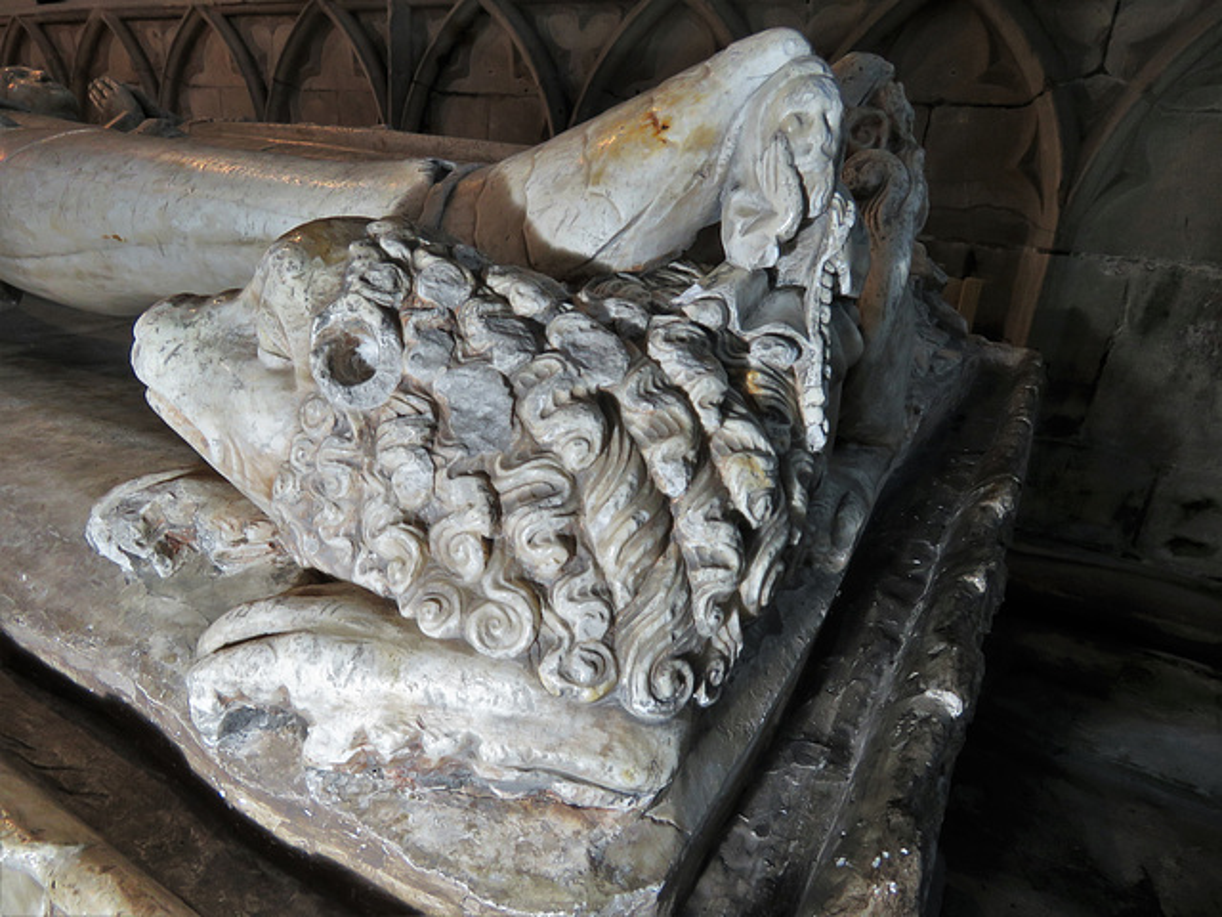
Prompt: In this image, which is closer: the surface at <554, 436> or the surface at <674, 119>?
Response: the surface at <554, 436>

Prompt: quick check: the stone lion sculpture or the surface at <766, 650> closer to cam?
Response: the stone lion sculpture

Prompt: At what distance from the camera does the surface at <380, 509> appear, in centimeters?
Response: ~54.9 centimeters

